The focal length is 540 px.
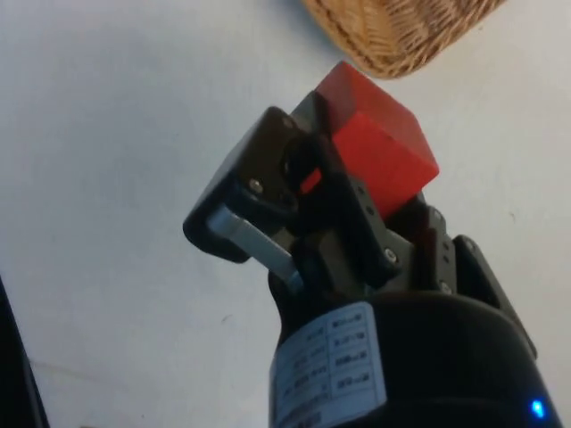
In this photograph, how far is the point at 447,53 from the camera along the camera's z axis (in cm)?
46.8

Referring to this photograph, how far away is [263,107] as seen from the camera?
0.482 m

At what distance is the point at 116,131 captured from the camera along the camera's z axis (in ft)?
1.590

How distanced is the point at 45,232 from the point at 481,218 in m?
0.450

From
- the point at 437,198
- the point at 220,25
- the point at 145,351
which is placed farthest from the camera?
the point at 145,351

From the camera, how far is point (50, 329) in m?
0.625

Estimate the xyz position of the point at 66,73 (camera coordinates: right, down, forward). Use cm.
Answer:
(-18.2, -12.4, 45.0)

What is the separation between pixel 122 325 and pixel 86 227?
143mm

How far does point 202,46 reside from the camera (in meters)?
0.445

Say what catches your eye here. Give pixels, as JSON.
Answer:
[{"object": "cube", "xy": [375, 150]}]

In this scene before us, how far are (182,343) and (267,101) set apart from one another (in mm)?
330

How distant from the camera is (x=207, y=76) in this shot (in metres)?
0.461

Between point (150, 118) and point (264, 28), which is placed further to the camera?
point (150, 118)

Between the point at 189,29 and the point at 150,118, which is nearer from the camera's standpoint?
the point at 189,29

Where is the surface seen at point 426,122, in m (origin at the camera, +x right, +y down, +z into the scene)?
(0.130, -0.094, 0.506)

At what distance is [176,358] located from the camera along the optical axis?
2.213ft

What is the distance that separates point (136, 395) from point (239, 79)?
0.453 metres

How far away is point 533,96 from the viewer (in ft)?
1.640
